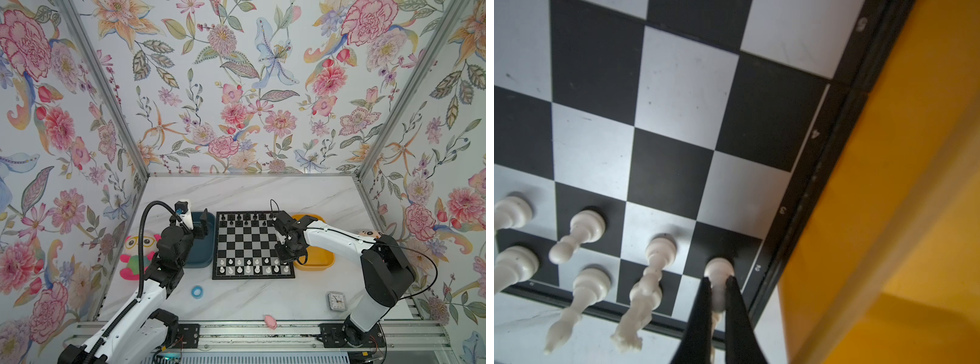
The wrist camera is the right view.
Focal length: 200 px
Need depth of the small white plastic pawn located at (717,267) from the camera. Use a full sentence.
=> The range from the camera to the small white plastic pawn located at (717,267) is 0.105 m.
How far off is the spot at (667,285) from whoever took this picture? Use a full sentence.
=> The depth of the spot at (667,285) is 0.118 m.
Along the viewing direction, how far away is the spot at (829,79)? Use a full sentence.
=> The spot at (829,79) appears at a camera distance of 0.079 m.
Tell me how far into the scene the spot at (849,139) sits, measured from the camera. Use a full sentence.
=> The spot at (849,139) lies at roughly 0.087 m from the camera.
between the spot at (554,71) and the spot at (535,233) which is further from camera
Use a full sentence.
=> Of the spot at (554,71) and the spot at (535,233), the one sitting further away is the spot at (535,233).
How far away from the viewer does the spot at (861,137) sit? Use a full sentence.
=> The spot at (861,137) lies at roughly 0.081 m from the camera.
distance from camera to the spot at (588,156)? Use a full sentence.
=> The camera's distance to the spot at (588,156) comes out to 0.086 m.
